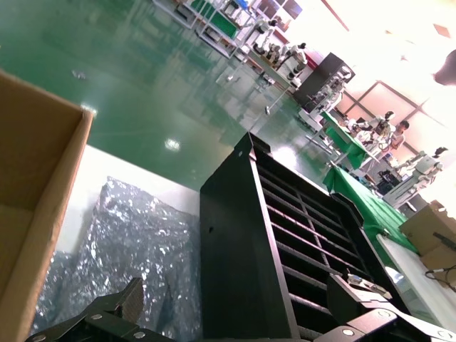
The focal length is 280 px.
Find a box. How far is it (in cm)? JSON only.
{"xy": [431, 220], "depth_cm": 160.7}
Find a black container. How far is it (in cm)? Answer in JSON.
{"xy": [266, 296], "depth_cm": 28.9}
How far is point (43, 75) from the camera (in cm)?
174.8
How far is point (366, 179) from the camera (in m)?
6.24
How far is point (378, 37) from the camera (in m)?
7.11
